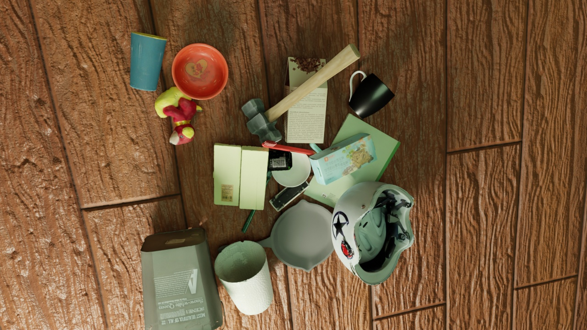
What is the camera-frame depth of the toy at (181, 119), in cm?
101.4
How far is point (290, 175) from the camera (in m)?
1.094
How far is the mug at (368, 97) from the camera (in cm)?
109.1
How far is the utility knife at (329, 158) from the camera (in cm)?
113.0
